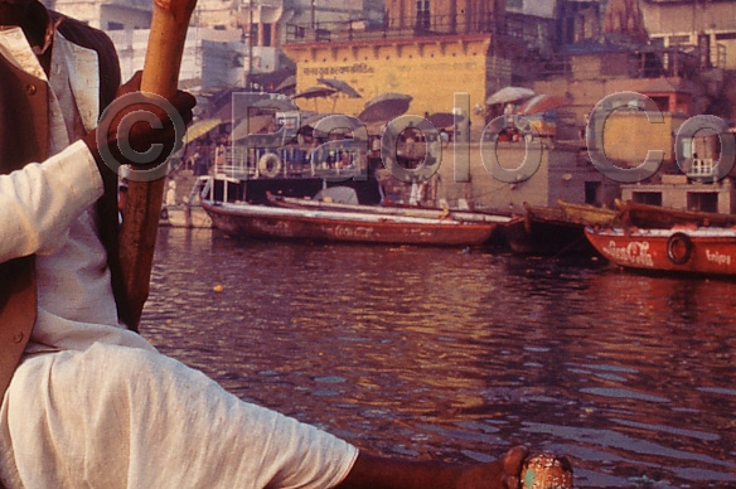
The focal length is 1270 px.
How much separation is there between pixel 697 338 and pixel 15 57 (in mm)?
9984

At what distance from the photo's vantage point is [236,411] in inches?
83.7

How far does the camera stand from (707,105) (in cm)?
3445

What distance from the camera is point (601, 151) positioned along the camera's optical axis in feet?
99.2

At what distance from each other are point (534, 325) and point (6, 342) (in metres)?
10.6

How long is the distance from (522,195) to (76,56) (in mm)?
27373

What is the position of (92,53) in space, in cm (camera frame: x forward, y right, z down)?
(251, -55, -38)

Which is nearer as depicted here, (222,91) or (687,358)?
(687,358)

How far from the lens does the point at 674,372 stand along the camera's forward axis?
31.3ft

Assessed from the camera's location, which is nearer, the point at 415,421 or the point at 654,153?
the point at 415,421

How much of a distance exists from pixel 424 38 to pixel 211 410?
36278mm

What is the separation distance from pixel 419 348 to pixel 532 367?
48.1 inches

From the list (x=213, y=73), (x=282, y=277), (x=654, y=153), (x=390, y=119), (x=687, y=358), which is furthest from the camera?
(x=213, y=73)

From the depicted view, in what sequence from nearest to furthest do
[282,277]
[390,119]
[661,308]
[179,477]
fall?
[179,477]
[661,308]
[282,277]
[390,119]

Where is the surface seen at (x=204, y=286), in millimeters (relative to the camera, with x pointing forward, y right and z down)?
(16363, -2101, 543)

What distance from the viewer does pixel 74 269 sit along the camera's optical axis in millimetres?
2322

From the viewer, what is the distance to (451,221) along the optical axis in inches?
934

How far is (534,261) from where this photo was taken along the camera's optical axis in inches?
846

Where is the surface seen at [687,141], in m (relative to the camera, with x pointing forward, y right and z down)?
(28.59, 7.05, -2.29)

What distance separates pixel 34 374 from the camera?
2.09 m

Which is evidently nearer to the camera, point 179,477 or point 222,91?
point 179,477

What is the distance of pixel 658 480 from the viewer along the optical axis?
6.19 m

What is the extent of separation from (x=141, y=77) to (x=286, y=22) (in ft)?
151
